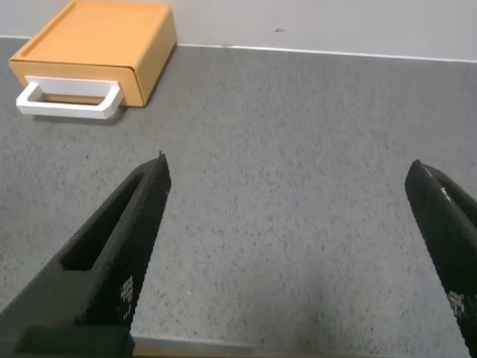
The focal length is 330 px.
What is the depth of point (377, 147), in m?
0.489
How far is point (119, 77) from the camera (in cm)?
49.6
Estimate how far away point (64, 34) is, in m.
0.545
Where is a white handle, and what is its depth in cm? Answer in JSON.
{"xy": [41, 85], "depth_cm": 51.3}
